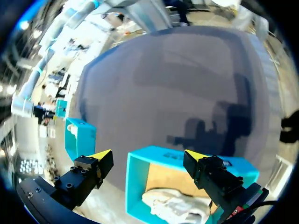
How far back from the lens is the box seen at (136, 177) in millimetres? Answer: About 288 mm.
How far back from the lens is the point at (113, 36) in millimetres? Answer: About 2203 mm.
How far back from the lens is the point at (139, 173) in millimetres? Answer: About 303 mm.
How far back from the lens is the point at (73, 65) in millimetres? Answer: About 3374 mm.
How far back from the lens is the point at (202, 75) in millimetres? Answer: About 314 mm.
